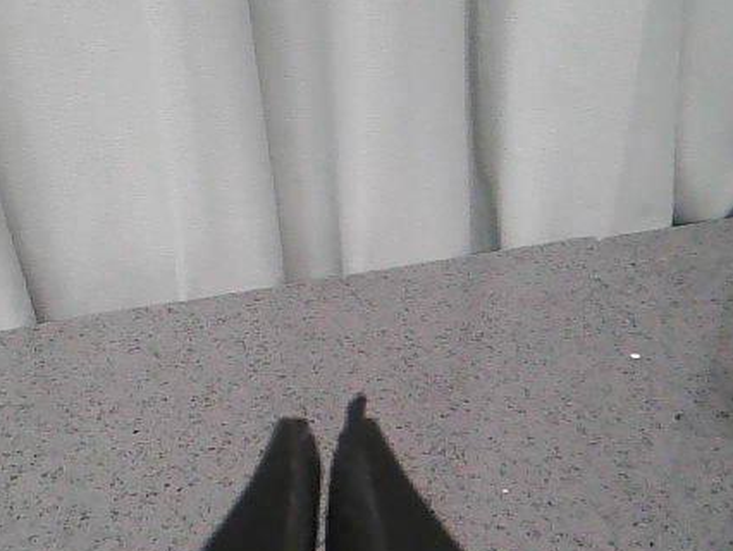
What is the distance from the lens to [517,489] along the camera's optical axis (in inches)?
16.35

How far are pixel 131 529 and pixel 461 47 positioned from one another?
32.9 centimetres

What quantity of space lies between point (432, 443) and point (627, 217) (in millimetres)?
254

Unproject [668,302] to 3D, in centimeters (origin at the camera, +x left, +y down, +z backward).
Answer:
(-18.7, 1.6, -54.1)

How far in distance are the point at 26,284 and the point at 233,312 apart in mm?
135

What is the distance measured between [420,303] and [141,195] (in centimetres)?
18.7

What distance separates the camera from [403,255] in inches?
22.66

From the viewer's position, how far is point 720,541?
0.390 m

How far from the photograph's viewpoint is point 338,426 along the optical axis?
0.431 metres

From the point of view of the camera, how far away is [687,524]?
39.9 centimetres

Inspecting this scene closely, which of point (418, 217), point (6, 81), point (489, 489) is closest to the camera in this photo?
point (489, 489)

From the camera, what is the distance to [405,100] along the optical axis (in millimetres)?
509

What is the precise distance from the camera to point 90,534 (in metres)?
0.391

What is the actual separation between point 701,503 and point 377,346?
187 mm

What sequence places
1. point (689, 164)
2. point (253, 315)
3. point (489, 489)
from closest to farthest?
point (489, 489)
point (253, 315)
point (689, 164)

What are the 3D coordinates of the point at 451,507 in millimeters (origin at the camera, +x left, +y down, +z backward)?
(-40, 108, -406)

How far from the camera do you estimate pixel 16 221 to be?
513mm

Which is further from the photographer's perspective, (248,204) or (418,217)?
(418,217)

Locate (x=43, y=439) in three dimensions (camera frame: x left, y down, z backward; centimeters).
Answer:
(16.8, 8.5, -44.0)

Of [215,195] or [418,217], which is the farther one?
[418,217]

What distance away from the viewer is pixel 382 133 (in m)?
0.514

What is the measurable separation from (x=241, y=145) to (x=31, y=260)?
161 mm

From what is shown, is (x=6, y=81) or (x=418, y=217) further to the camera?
(x=418, y=217)
